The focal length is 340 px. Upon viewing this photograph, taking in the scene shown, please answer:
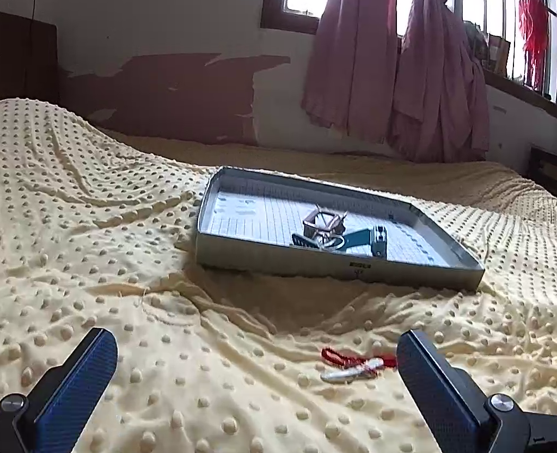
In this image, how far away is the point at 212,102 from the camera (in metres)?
1.25

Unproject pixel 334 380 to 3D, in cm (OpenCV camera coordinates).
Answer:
(4.2, 11.1, 22.3)

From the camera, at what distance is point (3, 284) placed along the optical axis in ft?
0.72

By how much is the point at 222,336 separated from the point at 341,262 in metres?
0.14

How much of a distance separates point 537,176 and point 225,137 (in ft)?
5.15

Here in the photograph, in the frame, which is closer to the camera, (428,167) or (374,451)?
(374,451)

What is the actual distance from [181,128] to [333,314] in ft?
3.85

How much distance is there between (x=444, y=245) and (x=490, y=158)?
52.51 inches

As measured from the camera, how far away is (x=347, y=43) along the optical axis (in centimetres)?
113.5

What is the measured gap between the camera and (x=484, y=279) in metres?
0.40

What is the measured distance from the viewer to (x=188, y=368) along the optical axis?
0.647 feet

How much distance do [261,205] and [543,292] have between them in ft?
1.47

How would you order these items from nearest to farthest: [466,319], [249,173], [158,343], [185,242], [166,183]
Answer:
[158,343], [466,319], [185,242], [166,183], [249,173]

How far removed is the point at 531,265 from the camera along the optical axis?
17.70 inches

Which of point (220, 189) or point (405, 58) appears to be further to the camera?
point (405, 58)

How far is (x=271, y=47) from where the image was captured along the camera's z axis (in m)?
1.20

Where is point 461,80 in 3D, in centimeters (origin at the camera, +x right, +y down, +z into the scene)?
(82.3, -64.8, 123.5)

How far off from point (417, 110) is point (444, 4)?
581mm

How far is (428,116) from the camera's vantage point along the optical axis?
4.204 feet

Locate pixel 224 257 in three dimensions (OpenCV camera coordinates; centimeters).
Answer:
(-5.3, 3.0, 32.2)

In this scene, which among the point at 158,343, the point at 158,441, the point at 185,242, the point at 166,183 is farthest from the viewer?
the point at 166,183

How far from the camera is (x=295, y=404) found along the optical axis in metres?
0.19
